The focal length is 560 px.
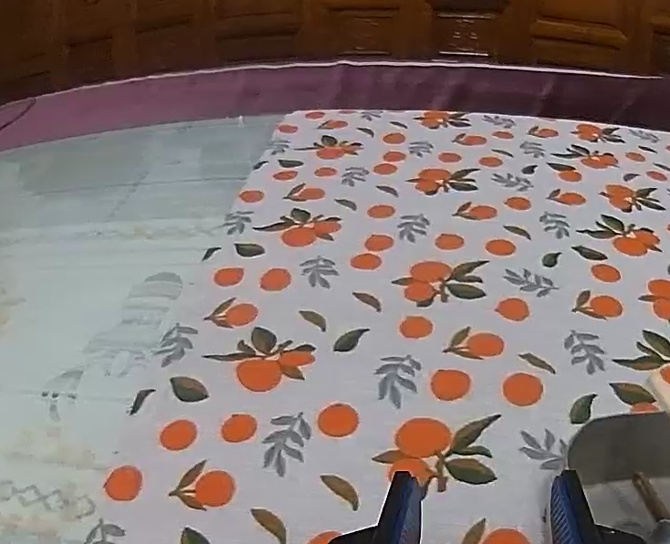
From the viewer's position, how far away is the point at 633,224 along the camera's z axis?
40.2 cm

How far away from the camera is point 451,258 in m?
0.382

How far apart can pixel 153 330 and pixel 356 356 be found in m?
0.141

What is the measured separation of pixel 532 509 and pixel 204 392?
187mm

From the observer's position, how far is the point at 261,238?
425mm

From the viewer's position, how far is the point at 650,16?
1001 millimetres

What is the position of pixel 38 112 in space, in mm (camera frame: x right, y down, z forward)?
(-748, -400, 1208)

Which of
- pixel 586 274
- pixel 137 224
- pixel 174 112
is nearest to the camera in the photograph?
pixel 586 274

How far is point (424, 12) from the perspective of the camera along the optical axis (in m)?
1.115

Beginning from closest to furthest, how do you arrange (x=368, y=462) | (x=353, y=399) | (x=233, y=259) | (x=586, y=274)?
(x=368, y=462) < (x=353, y=399) < (x=586, y=274) < (x=233, y=259)

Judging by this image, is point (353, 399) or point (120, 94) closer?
point (353, 399)

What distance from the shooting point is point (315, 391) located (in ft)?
0.984

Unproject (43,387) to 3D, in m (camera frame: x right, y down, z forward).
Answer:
(-0.200, 0.067, 0.335)

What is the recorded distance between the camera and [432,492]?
0.243 metres

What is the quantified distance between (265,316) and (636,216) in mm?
304

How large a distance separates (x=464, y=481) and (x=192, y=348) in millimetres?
183

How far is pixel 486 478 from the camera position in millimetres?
244

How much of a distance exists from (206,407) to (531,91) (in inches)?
34.65

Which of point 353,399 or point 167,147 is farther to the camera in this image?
point 167,147

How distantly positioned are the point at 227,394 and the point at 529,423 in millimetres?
165

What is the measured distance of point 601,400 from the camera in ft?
0.885

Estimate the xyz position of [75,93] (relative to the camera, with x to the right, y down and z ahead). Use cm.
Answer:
(-67.6, -45.4, 126.4)

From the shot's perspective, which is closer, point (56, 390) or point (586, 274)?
point (56, 390)
